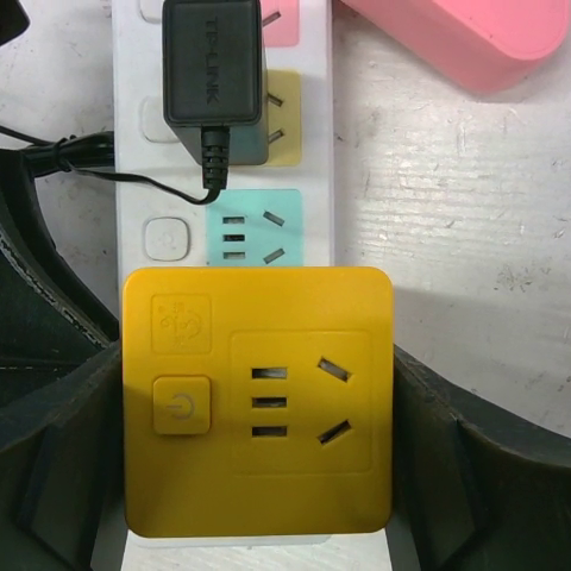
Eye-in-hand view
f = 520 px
[request] Sweeping the yellow cube plug closer to the long white power strip: fingers go on which side of the yellow cube plug, right or left, in the camera view?
[reply] right
[request] Placing a thin print of this photo face down on a lightbox and looking down through the paper, which side would the long white power strip appear on: right or left?
[reply] right
[request] Suppose both were swapped for identical balls at the same spots. Which ball would appear larger, the long white power strip or the yellow cube plug?
[reply] the yellow cube plug
[request] Sorting items by how far they are from the camera, farthest first, does the long white power strip come after the yellow cube plug?
[reply] no
